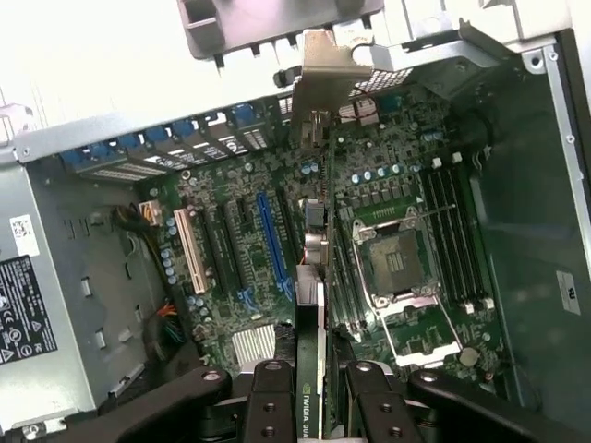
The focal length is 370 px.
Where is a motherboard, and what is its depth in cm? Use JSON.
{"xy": [411, 302], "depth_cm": 36.3}
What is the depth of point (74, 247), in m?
0.25
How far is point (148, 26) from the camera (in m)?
0.38
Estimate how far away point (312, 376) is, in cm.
13.0
